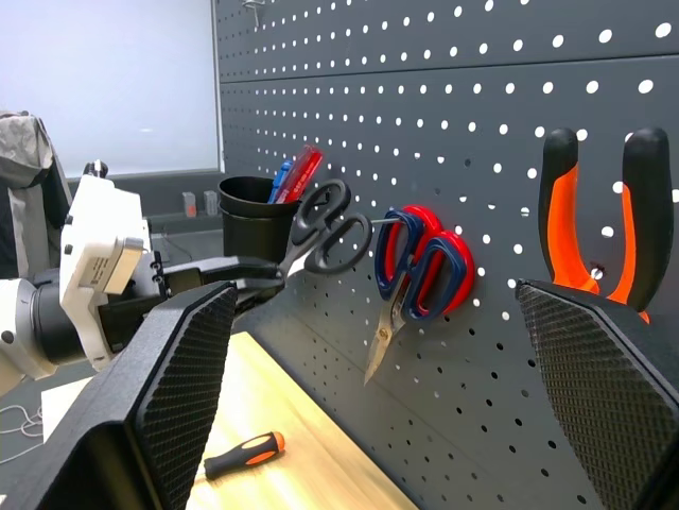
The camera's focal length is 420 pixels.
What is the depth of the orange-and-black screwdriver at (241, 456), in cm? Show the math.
Physical size: about 8.5 cm
Endpoints: (204, 471), (283, 440)
Apparent size = sqrt((283 - 204)^2 + (471 - 440)^2) = 85 px
Depth = focal length * physical size / apparent size = 420 * 8.5 / 85 = 42.0 cm
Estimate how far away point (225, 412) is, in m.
0.51
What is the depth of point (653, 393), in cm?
6.1
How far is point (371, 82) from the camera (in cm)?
33.8
